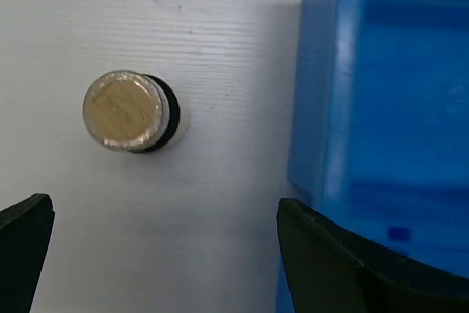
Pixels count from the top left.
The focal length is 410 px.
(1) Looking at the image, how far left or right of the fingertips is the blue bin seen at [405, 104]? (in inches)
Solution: 6.4 inches to the right
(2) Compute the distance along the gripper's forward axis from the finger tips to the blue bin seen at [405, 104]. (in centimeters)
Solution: 12.7 centimeters
